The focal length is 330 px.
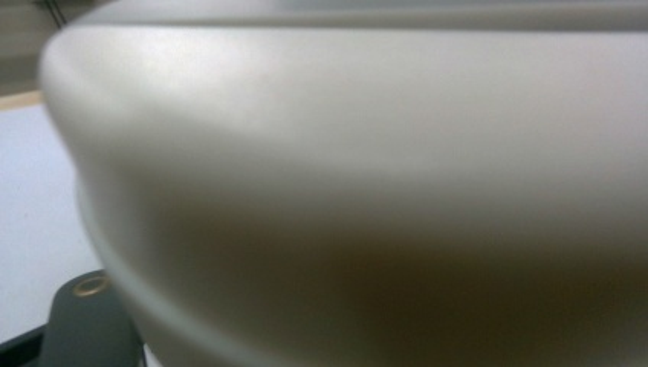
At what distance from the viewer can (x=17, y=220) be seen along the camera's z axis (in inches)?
7.03

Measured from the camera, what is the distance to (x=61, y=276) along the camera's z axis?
152 mm

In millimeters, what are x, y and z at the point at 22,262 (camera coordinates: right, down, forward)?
(-144, 38, 157)

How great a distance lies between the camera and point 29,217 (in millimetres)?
180

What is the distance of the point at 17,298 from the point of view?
0.14 metres

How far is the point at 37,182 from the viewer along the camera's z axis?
20.4 centimetres

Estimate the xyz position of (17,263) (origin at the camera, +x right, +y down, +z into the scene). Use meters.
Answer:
(-0.146, 0.039, 0.157)

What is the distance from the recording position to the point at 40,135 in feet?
0.81

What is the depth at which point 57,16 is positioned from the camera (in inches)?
41.93

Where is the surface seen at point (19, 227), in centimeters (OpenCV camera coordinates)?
(-16.2, 2.4, 17.5)

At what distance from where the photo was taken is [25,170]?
0.21m

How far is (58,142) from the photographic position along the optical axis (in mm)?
240
